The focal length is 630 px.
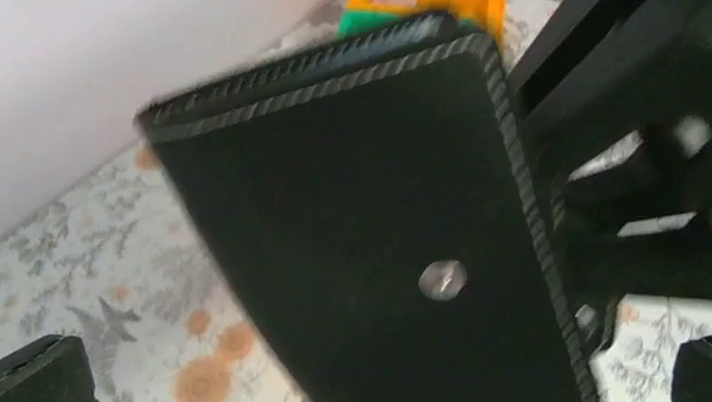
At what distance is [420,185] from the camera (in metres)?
0.122

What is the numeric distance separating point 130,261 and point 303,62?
0.507m

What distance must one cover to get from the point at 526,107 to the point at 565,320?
0.047 m

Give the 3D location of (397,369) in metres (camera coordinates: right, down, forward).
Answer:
(0.010, 0.040, 0.152)

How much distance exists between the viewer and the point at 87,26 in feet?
1.851

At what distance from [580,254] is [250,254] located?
0.240 ft

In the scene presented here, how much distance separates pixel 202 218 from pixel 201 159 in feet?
0.051

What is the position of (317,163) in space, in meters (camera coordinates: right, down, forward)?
(-0.008, -0.008, 0.125)

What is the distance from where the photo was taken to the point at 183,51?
66.9 centimetres

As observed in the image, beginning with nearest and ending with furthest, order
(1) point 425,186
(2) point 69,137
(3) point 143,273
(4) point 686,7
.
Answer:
1. (4) point 686,7
2. (1) point 425,186
3. (3) point 143,273
4. (2) point 69,137

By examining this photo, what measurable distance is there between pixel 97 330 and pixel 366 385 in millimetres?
444

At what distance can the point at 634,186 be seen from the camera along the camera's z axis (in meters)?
0.148

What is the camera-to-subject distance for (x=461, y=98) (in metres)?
0.110

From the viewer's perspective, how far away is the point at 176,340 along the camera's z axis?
0.529 m

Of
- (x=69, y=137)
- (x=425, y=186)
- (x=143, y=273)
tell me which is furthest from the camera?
(x=69, y=137)

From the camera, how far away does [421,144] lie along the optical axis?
117 mm

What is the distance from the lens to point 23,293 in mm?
566

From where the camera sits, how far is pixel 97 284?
1.861ft

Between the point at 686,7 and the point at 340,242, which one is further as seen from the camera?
the point at 340,242

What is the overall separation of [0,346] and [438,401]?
499 mm

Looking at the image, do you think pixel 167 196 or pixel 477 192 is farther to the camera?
pixel 167 196

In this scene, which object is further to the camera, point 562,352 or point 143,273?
point 143,273

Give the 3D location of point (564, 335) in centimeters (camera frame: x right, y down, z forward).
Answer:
(4.5, 2.9, 13.5)
